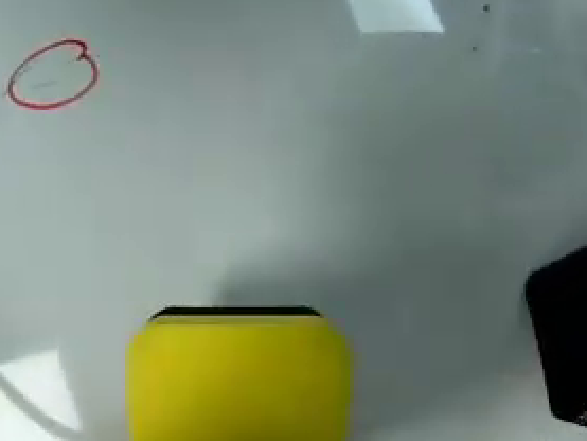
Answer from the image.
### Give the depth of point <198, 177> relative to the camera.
Roughly 15.9 cm

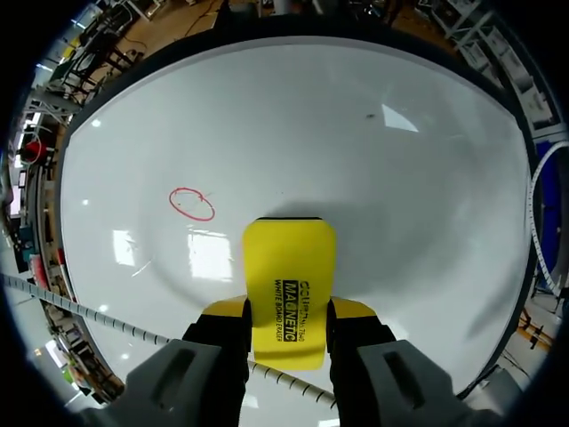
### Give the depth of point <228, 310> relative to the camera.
Roughly 8.1 cm

